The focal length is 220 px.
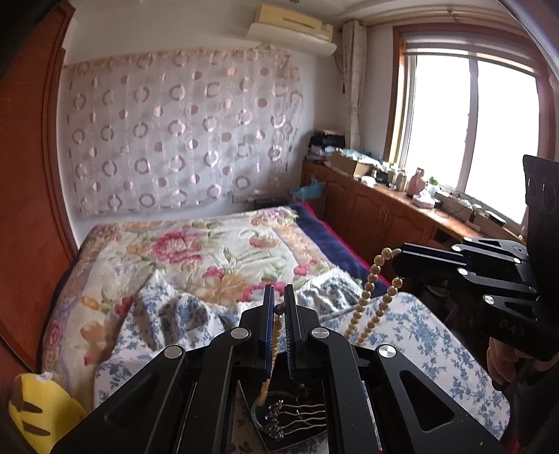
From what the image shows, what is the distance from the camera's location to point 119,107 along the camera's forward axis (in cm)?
116.0

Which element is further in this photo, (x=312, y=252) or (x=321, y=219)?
(x=321, y=219)

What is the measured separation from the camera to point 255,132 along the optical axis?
182.8 centimetres

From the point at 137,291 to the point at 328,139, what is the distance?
6.626 feet

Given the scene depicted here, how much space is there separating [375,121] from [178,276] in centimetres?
206.1

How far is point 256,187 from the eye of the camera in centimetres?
211.2

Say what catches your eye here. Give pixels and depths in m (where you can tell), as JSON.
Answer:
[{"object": "circle-patterned sheer curtain", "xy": [182, 133], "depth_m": 1.559}, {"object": "blue-flowered white cloth", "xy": [419, 335], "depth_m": 0.342}, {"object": "floral quilted bed", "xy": [210, 251], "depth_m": 1.017}, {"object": "dark jewelry tray", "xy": [280, 435]}]

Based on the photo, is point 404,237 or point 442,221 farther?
point 404,237

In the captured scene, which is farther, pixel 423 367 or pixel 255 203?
pixel 255 203

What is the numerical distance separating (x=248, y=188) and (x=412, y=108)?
1.790 meters

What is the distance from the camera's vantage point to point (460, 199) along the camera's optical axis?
1157mm

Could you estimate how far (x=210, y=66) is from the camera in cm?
133.9

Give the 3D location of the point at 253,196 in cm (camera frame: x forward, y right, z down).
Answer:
(213.5, -26.4, -41.8)

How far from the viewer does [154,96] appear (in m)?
1.270

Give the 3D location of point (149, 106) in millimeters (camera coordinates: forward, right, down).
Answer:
(1296, -1085, -1095)

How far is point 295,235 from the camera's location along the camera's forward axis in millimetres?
1237

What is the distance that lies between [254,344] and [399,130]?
214.8 cm

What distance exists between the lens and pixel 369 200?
1.523m
